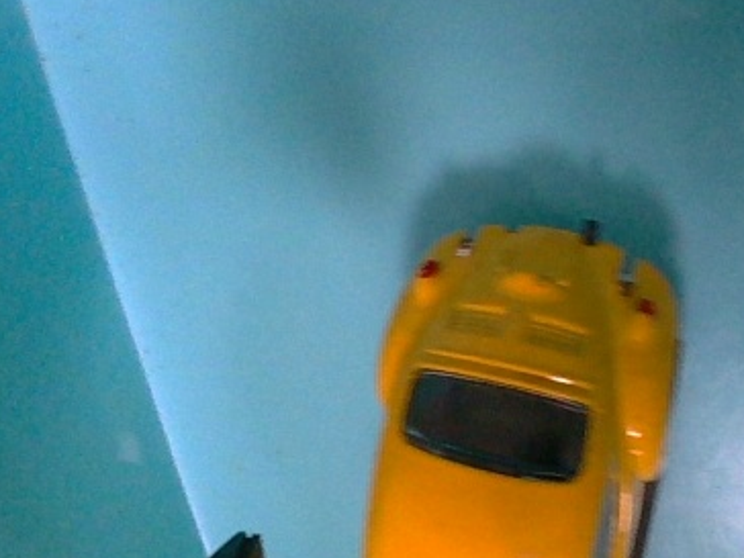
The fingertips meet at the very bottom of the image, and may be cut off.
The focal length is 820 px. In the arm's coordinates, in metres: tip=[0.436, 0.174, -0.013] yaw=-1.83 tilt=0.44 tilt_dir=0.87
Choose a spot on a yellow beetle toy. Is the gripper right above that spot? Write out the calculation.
Yellow beetle toy: at (518, 489)
Spot straight below the gripper: (535, 499)
Gap right in the image ≈ -0.002 m
Gap up in the image ≈ 0.001 m
Image right, in the arm's axes = (cos(yaw), sin(yaw)) = (cos(-1.83), sin(-1.83)) = (-0.256, -0.967)
Image up, in the arm's axes = (-sin(yaw), cos(yaw)) = (0.967, -0.256)
Move = gap right * image right + gap up * image up = -0.002 * (-0.256, -0.967) + 0.001 * (0.967, -0.256) = (0.001, 0.002) m
New position = tip + move = (0.436, 0.174) + (0.001, 0.002) = (0.437, 0.176) m
Length of the move = sqrt(0.001^2 + 0.002^2) = 0.002 m
Lined up (within 0.02 m)? 0.002 < 0.02, so yes
